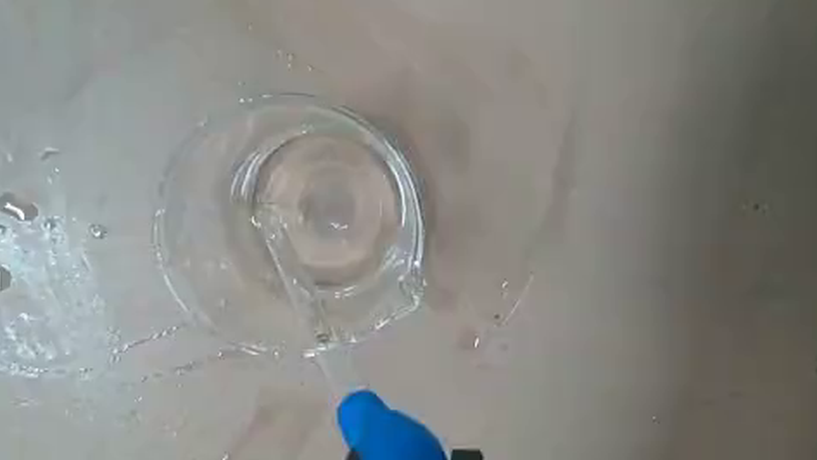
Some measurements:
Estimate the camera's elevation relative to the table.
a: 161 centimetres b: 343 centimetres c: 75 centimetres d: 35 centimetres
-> d: 35 centimetres
